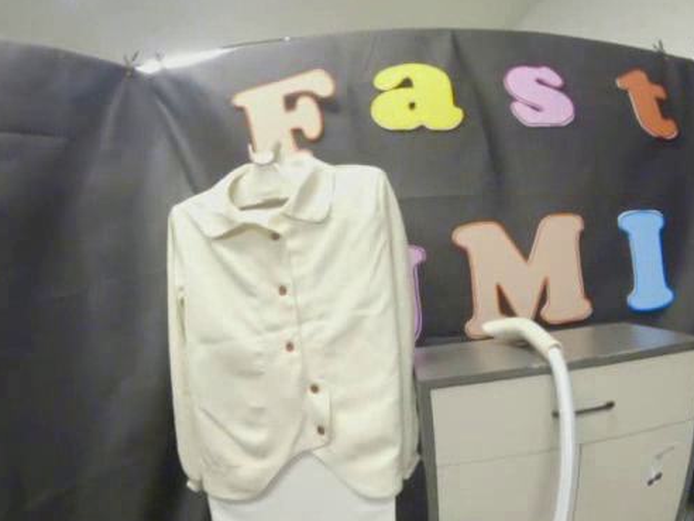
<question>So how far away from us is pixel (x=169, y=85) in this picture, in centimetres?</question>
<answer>Roughly 117.5 centimetres</answer>
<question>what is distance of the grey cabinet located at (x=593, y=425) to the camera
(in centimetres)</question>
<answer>Roughly 63.5 centimetres</answer>
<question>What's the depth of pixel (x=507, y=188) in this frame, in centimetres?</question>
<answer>Roughly 111.2 centimetres</answer>
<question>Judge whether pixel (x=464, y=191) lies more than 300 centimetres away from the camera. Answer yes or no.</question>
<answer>No</answer>
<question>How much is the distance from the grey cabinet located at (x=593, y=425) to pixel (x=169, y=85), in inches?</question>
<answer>Roughly 54.0 inches</answer>
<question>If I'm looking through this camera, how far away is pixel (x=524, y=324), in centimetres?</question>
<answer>Roughly 81.5 centimetres</answer>
